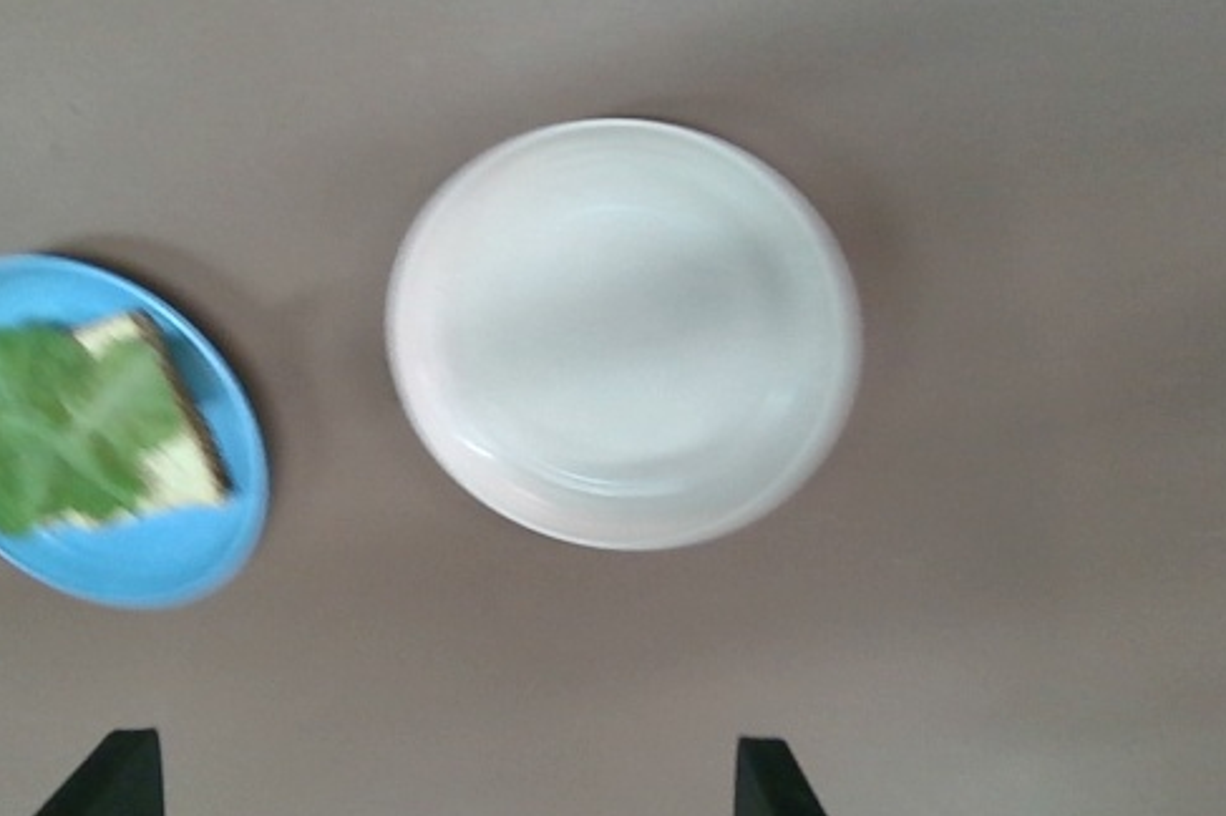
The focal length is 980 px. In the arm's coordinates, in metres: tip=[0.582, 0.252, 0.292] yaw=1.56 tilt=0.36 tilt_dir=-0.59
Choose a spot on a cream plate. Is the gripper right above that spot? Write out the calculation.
Cream plate: pixel (623, 336)
Where the gripper would land: (622, 276)
Gap right in the picture ≈ 0.001 m
Gap up in the picture ≈ -0.027 m
Picture right, in the arm's axes = (cos(yaw), sin(yaw)) = (cos(1.56), sin(1.56)) = (0.011, 1.000)
Picture up, in the arm's axes = (-sin(yaw), cos(yaw)) = (-1.000, 0.011)
Move = gap right × picture right + gap up × picture up = 0.001 × (0.011, 1.000) + (-0.027) × (-1.000, 0.011) = (0.027, 0.001) m
New position = tip + move = (0.582, 0.252) + (0.027, 0.001) = (0.609, 0.253) m
Distance to move = √(0.027² + 0.001²) = 0.027 m
Lined up (within 0.02 m)? 0.027 ≥ 0.02, so no
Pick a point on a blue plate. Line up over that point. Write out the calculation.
Blue plate: pixel (86, 560)
Where the gripper would land: (622, 276)
Gap right in the picture ≈ -0.285 m
Gap up in the picture ≈ -0.169 m
Picture right, in the arm's axes = (cos(yaw), sin(yaw)) = (cos(1.56), sin(1.56)) = (0.011, 1.000)
Picture up, in the arm's axes = (-sin(yaw), cos(yaw)) = (-1.000, 0.011)
Move = gap right × picture right + gap up × picture up = -0.285 × (0.011, 1.000) + (-0.169) × (-1.000, 0.011) = (0.166, -0.287) m
New position = tip + move = (0.582, 0.252) + (0.166, -0.287) = (0.748, -0.035) m
Distance to move = √(0.166² + (-0.287)²) = 0.332 m
Lined up before the move (within 0.02 m)? 0.332 ≥ 0.02, so no
